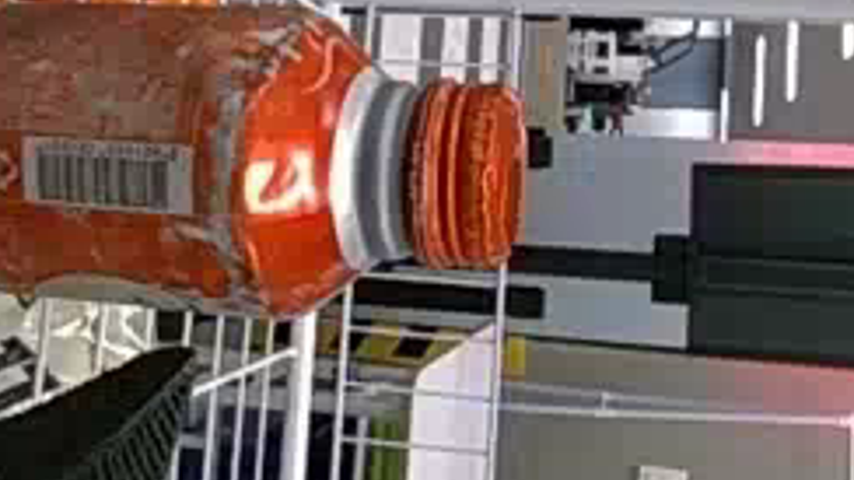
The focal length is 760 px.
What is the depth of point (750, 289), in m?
1.219
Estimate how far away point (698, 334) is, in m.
1.295
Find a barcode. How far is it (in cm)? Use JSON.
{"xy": [106, 173], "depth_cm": 13.5}
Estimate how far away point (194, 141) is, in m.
0.132
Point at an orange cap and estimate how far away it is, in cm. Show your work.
Location: (474, 173)
Endpoints: (465, 85), (465, 268)
Span in the image = 268 - 85 = 183 px
Physical span ≈ 3.5 cm
Distance = focal length · physical span / span in the image = 760 · 3.5 / 183 = 14.5 cm
